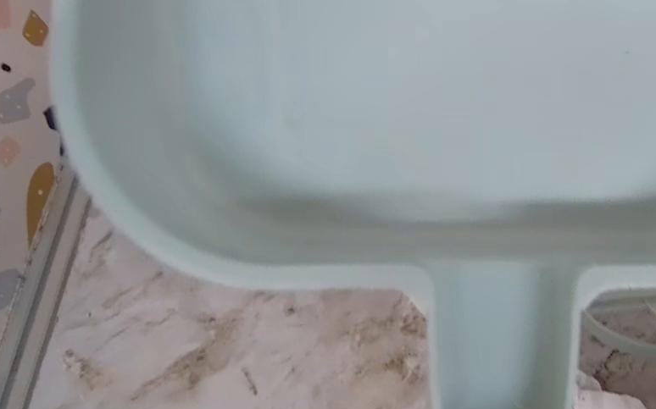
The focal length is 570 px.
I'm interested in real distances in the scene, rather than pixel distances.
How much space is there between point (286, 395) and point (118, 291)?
0.126 m

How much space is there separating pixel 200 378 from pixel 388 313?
4.45 inches

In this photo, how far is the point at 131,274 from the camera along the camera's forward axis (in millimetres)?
407

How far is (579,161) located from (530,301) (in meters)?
0.035

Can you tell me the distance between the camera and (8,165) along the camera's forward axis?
47.1 centimetres

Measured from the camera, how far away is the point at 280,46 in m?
0.108

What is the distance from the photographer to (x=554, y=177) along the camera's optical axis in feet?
0.330

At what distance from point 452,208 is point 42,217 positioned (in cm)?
45.2

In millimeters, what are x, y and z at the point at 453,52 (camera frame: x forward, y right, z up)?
(103, 24, 26)

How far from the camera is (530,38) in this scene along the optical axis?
10.2 cm

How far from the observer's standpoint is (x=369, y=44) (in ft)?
0.346

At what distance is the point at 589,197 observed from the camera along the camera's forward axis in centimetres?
9.9

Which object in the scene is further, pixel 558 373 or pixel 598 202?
pixel 598 202

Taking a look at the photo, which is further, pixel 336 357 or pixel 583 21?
pixel 336 357

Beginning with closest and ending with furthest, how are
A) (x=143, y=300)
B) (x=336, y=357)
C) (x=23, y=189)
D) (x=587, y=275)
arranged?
(x=587, y=275)
(x=336, y=357)
(x=143, y=300)
(x=23, y=189)

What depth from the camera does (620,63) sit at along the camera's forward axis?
0.324 feet

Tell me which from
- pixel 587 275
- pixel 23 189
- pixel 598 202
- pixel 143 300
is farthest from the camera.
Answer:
pixel 23 189

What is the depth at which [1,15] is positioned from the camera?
18.15 inches

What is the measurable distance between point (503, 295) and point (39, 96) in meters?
0.481

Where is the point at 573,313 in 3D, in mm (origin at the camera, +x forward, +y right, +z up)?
(76, 35, -15)

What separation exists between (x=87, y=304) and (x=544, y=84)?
36.3 cm

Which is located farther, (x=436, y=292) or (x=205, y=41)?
(x=205, y=41)

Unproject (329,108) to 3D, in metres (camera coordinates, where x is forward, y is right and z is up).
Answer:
(0.106, 0.001, 0.016)
